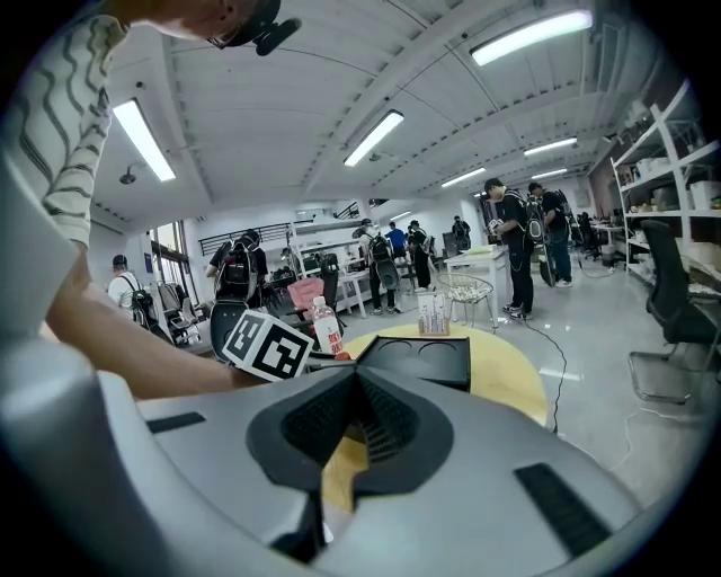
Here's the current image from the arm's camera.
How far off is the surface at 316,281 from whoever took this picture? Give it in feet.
9.7ft
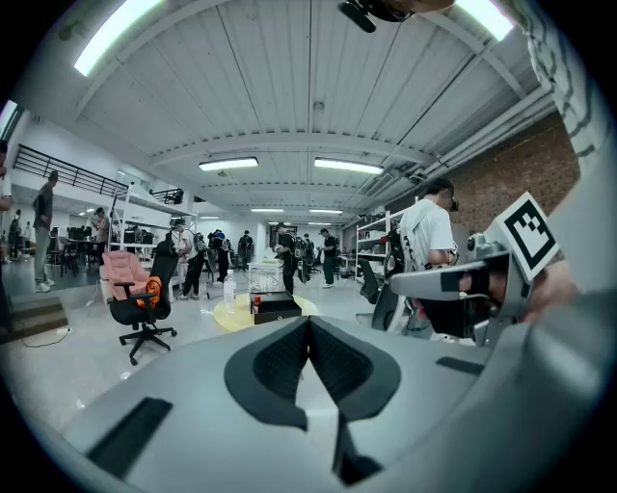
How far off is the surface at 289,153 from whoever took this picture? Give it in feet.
8.3ft
